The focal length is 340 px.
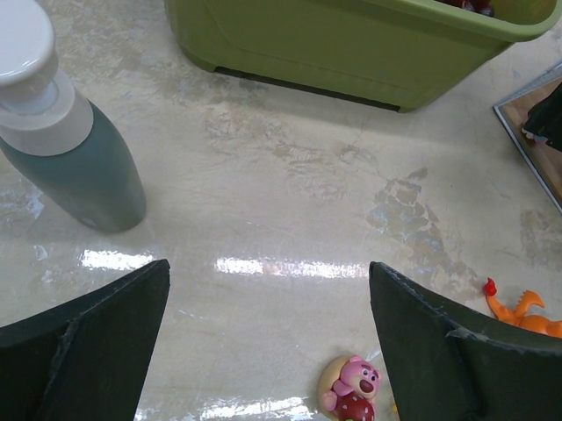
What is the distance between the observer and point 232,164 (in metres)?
0.365

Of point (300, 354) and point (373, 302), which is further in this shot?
point (300, 354)

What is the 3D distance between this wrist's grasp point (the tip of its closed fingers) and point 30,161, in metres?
0.149

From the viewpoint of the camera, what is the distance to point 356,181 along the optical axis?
15.77 inches

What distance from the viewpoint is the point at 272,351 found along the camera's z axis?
32.4 centimetres

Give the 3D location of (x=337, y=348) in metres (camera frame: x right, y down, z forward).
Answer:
(0.051, 0.135, 0.341)

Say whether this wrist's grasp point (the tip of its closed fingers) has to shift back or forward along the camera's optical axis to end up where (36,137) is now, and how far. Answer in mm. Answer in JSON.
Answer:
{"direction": "forward", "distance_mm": 24}

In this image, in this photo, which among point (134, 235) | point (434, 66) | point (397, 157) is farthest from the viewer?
point (397, 157)

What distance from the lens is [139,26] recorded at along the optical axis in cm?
37.9

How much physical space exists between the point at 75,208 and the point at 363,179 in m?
0.293

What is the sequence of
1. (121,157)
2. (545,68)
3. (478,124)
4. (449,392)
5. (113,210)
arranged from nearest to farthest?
(449,392)
(121,157)
(113,210)
(478,124)
(545,68)

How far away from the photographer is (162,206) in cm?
33.3

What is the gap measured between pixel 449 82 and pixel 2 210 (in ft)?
1.489

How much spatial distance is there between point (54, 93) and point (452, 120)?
46.3cm

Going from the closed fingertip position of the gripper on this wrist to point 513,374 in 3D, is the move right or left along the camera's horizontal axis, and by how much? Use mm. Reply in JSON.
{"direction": "right", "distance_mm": 45}

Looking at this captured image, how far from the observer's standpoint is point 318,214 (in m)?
0.375

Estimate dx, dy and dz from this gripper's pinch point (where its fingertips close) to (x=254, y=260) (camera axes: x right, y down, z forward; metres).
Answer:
(-0.024, 0.022, 0.194)

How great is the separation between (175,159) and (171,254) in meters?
0.098

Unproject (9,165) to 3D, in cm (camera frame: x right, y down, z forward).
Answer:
(-25.1, -4.3, 30.6)

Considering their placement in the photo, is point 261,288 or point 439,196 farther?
point 439,196

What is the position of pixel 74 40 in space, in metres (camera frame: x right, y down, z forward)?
(-0.223, -0.181, 0.355)

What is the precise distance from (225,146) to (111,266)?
163 millimetres

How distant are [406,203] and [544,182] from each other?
0.233 m

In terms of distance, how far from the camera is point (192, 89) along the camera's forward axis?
0.376 meters

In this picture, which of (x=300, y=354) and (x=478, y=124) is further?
(x=478, y=124)

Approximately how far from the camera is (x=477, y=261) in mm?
415

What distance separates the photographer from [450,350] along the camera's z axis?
76 mm
